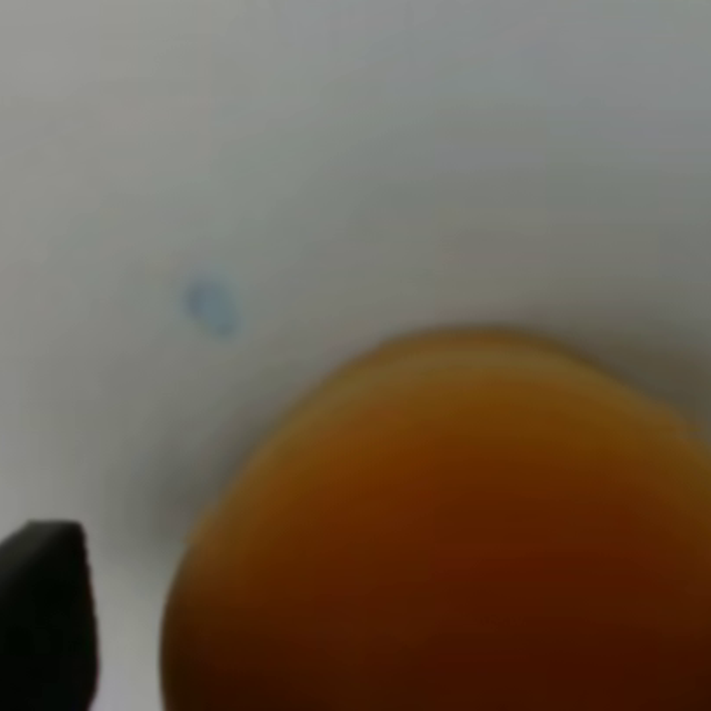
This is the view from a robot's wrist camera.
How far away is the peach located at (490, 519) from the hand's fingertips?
That's about 2.8 cm.

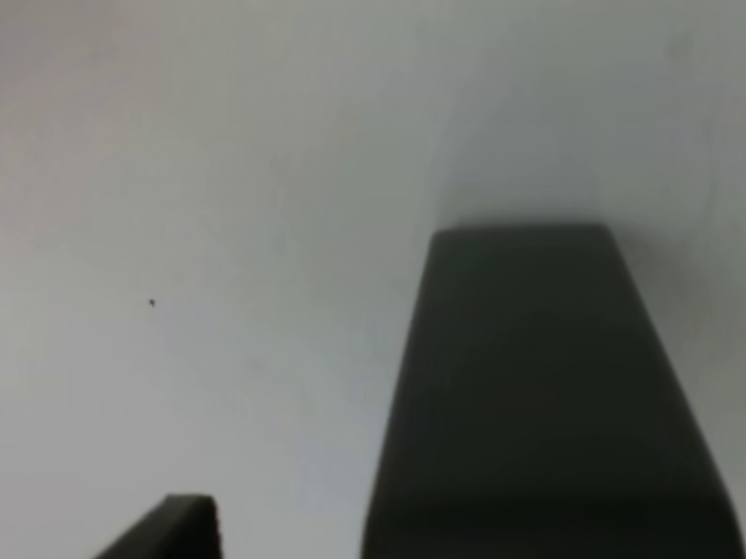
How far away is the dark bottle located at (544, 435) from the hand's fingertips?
That's about 3.5 cm.

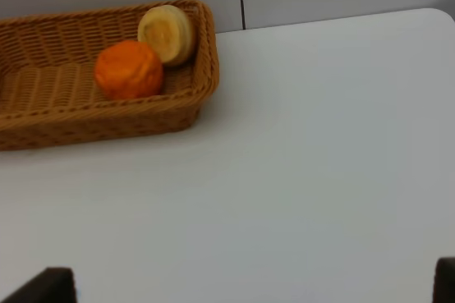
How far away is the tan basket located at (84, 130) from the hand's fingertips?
That's about 43.6 cm.

